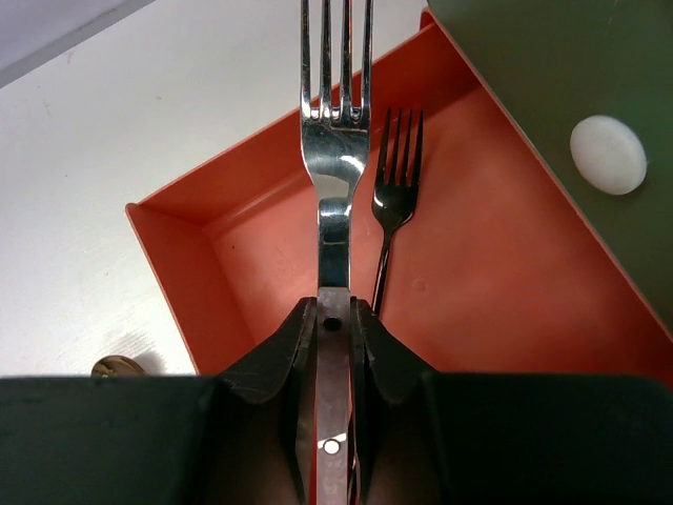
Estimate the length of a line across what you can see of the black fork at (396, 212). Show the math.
Real span ≈ 2.1 cm
Edge pixels: (372, 209), (413, 215)
Apparent span = √((413 - 372)² + (215 - 209)²) = 41 px
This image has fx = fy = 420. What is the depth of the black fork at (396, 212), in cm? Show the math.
Depth = focal length × real span / apparent span = 420 × 2.1 / 41 = 21.5 cm
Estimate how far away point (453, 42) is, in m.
0.155
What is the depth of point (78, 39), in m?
0.383
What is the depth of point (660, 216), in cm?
10.4
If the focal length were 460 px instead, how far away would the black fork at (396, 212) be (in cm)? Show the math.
Depth = focal length × real span / apparent span = 460 × 2.1 / 41 = 23.6 cm
